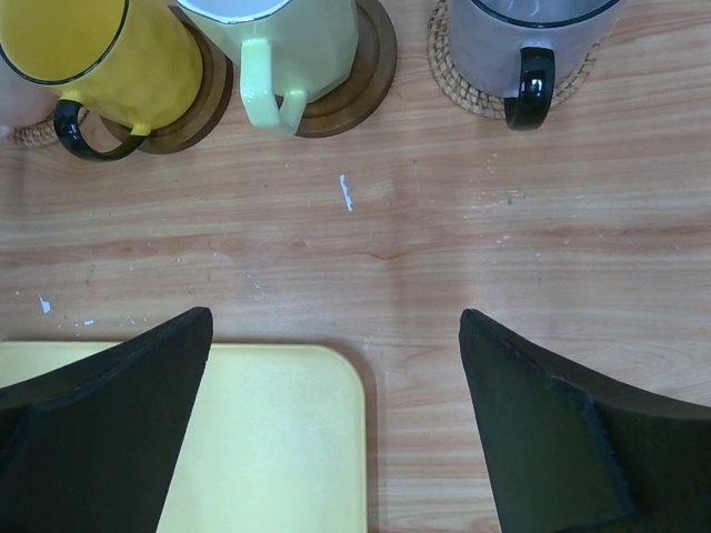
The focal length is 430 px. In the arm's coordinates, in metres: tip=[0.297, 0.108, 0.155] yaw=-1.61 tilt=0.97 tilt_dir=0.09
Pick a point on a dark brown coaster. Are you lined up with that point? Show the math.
Dark brown coaster: at (191, 128)
Spot straight below the gripper: (380, 313)
Error right in the picture ≈ -0.134 m
Error up in the picture ≈ 0.131 m
Picture right, in the arm's axes = (cos(yaw), sin(yaw)) = (cos(-1.61), sin(-1.61)) = (-0.039, -0.999)
Picture up, in the arm's axes = (-sin(yaw), cos(yaw)) = (0.999, -0.039)
Move = error right · picture right + error up · picture up = -0.134 · (-0.039, -0.999) + 0.131 · (0.999, -0.039) = (0.136, 0.129) m
Target = tip + move = (0.297, 0.108) + (0.136, 0.129) = (0.433, 0.237) m
Distance to move = √(0.136² + 0.129²) = 0.187 m
Lined up (within 0.02 m)? 0.187 ≥ 0.02, so no
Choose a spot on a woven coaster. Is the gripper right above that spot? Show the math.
Woven coaster: at (468, 97)
Spot straight below the gripper: (380, 313)
Error right in the picture ≈ 0.059 m
Error up in the picture ≈ 0.140 m
Picture right, in the arm's axes = (cos(yaw), sin(yaw)) = (cos(-1.61), sin(-1.61)) = (-0.039, -0.999)
Picture up, in the arm's axes = (-sin(yaw), cos(yaw)) = (0.999, -0.039)
Move = error right · picture right + error up · picture up = 0.059 · (-0.039, -0.999) + 0.140 · (0.999, -0.039) = (0.138, -0.064) m
Target = tip + move = (0.297, 0.108) + (0.138, -0.064) = (0.435, 0.044) m
Distance to move = √(0.138² + (-0.064)²) = 0.152 m
Lined up (within 0.02 m)? 0.152 ≥ 0.02, so no
